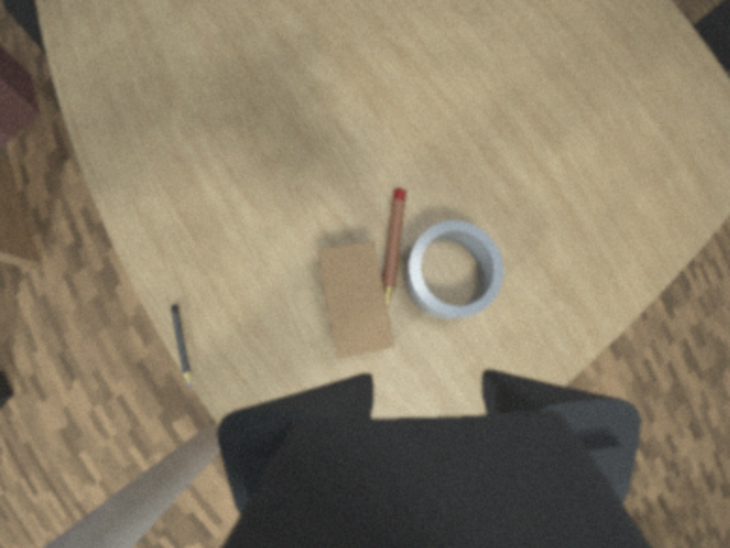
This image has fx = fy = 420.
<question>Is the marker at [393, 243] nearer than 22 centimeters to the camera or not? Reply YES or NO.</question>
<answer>NO.</answer>
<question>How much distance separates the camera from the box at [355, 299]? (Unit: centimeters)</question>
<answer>About 40.1 centimeters.</answer>
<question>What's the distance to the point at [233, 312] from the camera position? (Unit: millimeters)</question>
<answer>About 433 millimeters.</answer>
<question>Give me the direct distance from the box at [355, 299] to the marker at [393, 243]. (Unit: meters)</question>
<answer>About 0.079 meters.</answer>
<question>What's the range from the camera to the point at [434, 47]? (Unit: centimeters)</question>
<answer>About 49.7 centimeters.</answer>
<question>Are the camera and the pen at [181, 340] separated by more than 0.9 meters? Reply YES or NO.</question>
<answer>NO.</answer>
